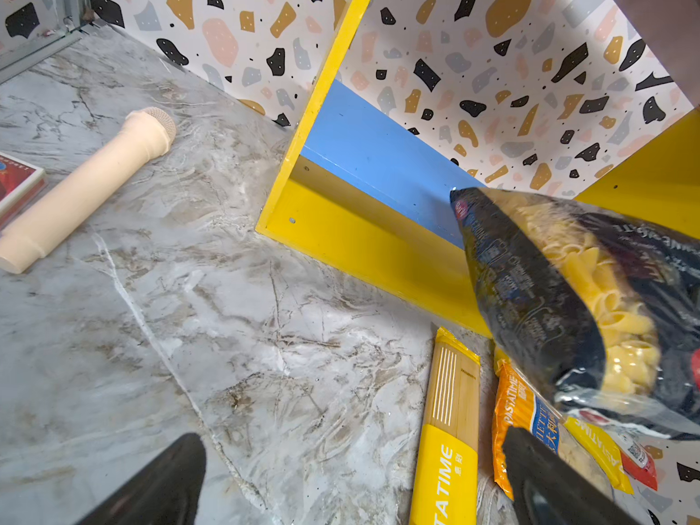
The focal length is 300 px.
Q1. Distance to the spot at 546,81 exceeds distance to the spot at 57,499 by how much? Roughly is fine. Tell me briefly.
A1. The spot at 546,81 sits 346 mm further back.

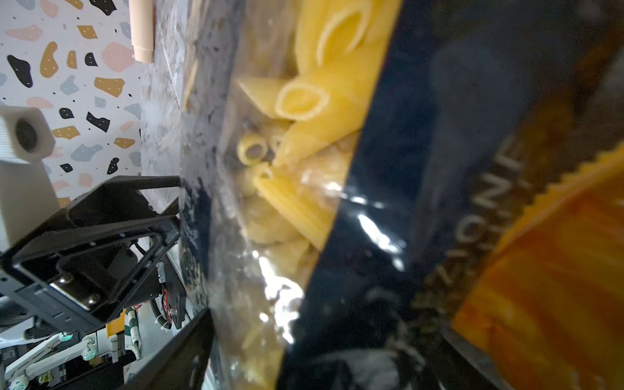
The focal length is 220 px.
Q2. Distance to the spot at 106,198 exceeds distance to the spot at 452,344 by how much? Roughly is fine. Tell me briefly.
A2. The spot at 106,198 sits 130 mm further back.

